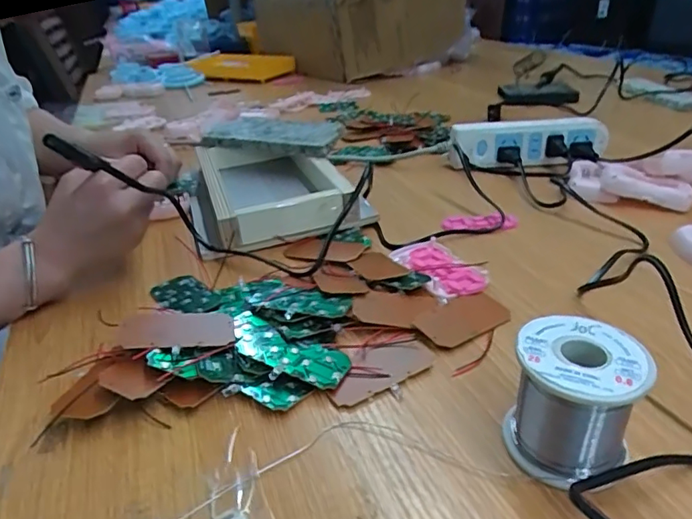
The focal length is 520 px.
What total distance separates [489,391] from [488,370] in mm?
21

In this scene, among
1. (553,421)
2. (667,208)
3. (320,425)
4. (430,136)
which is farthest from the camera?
(430,136)

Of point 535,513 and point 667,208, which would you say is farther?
point 667,208

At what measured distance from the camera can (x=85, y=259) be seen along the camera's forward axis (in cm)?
42.4

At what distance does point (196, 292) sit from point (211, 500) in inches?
8.08

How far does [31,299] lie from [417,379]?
1.017ft

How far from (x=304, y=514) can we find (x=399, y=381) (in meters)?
0.11

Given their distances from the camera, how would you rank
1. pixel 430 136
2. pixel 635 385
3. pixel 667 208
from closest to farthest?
pixel 635 385, pixel 667 208, pixel 430 136

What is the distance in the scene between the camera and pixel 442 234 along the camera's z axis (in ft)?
1.68

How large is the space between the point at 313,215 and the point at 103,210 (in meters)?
0.19

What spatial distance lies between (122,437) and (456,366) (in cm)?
21.2

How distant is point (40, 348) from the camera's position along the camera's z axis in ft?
1.28

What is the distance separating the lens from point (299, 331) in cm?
36.7

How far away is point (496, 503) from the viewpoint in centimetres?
25.7

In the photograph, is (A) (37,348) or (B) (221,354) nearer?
(B) (221,354)

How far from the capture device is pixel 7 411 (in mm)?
327

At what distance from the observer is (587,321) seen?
0.913 feet

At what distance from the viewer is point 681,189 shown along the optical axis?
0.53 meters

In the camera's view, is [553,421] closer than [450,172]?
Yes

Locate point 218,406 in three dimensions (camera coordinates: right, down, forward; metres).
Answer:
(-0.079, 0.091, 0.323)

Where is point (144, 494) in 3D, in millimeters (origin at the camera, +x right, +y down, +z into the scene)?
(-104, 122, 270)

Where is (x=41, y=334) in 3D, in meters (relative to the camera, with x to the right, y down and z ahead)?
(-0.237, 0.059, 0.405)

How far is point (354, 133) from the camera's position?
85.3 cm
